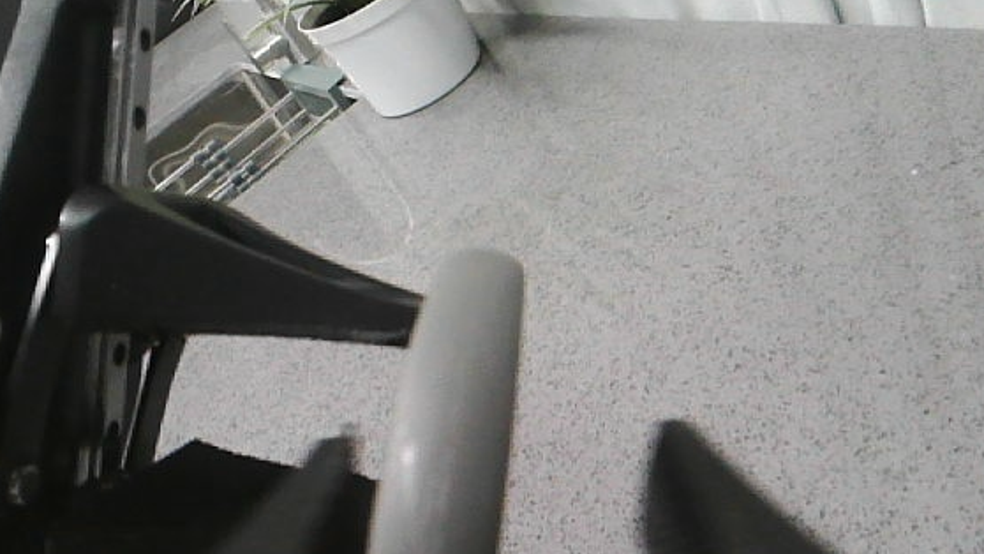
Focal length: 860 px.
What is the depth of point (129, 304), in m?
0.153
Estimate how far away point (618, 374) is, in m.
0.512
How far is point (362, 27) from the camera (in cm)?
92.8
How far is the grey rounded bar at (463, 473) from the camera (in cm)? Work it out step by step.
True size ≈ 1.1 cm
Opposite edges: (385, 466), (507, 478)
Size in the image = √((507 − 385)² + (478 − 466)²) = 123 px
Distance = focal length × true size / size in the image = 860 × 1.1 / 123 = 7.7 cm
